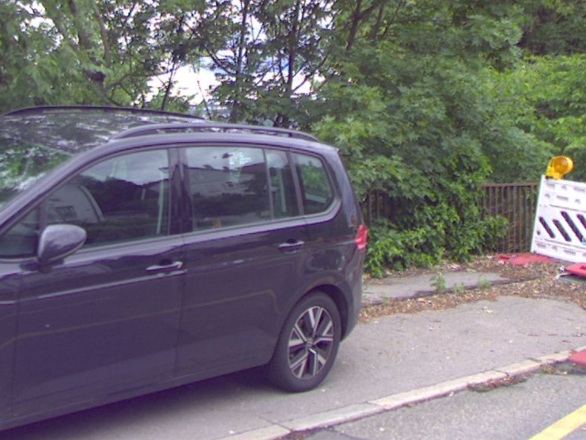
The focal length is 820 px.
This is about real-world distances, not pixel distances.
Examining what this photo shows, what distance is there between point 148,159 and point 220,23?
8.45 meters

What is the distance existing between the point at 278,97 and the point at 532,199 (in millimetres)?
4408

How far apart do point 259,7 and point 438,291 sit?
12.4 feet

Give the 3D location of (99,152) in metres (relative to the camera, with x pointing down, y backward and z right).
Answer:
(-0.32, -4.07, -0.97)

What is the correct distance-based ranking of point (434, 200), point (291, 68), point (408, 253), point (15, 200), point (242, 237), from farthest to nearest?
point (291, 68), point (434, 200), point (408, 253), point (242, 237), point (15, 200)

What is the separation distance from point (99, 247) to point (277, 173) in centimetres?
156

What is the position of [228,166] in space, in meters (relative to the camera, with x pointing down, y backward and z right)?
(-0.41, -6.58, -0.52)

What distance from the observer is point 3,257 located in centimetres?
369

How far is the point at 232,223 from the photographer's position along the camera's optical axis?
4.83m

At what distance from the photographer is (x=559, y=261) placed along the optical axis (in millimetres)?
11341

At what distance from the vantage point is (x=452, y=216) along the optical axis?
34.9 feet

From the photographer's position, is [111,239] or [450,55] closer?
[111,239]

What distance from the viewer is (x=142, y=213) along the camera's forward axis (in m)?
4.86

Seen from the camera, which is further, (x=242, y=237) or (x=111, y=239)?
(x=242, y=237)

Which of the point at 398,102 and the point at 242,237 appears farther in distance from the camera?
the point at 398,102

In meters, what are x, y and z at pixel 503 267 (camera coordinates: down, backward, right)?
(0.51, -10.32, 2.36)

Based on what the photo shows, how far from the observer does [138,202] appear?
16.0ft

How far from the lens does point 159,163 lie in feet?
15.2

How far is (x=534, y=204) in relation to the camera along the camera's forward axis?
12.7 meters

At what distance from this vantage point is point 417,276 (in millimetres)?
9449

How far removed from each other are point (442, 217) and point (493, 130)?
271 cm

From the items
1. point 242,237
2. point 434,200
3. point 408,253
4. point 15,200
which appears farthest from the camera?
point 434,200

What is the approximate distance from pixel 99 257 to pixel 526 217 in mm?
9376
